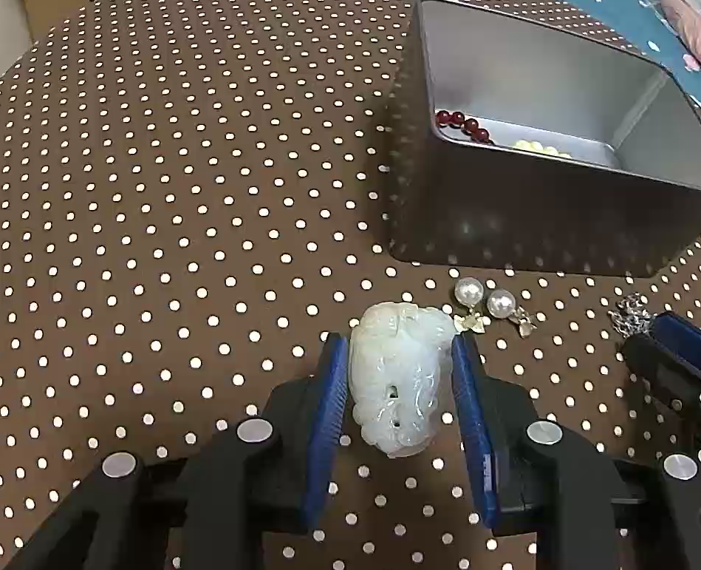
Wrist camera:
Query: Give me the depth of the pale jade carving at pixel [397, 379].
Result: The camera is 122 mm from the pale jade carving at pixel [397, 379].
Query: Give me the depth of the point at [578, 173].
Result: The camera is 132 mm from the point at [578, 173].
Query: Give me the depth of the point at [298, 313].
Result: The camera is 170 mm from the point at [298, 313].
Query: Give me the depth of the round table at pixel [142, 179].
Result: The camera is 188 mm from the round table at pixel [142, 179].
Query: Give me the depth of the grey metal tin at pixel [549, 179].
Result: The camera is 136 mm from the grey metal tin at pixel [549, 179].
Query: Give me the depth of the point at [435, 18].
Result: The camera is 176 mm from the point at [435, 18].
